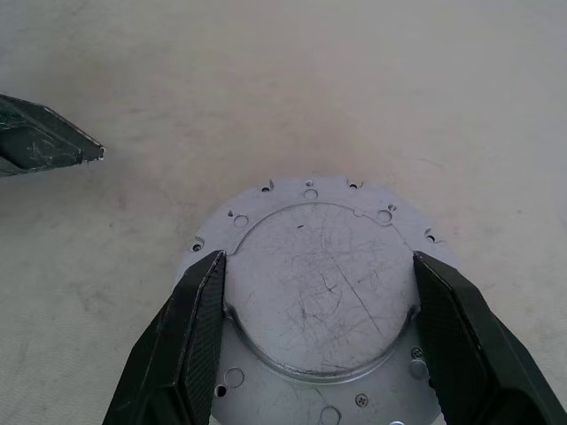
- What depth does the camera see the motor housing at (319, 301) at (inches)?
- Around 3.7 inches.
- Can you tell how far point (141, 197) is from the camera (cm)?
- Looks like 13.9 centimetres.
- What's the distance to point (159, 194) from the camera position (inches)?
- Close to 5.5 inches.
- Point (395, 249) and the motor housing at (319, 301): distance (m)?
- ~0.029 metres
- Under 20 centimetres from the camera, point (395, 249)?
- Yes
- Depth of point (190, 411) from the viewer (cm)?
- The camera is 6.6 centimetres from point (190, 411).
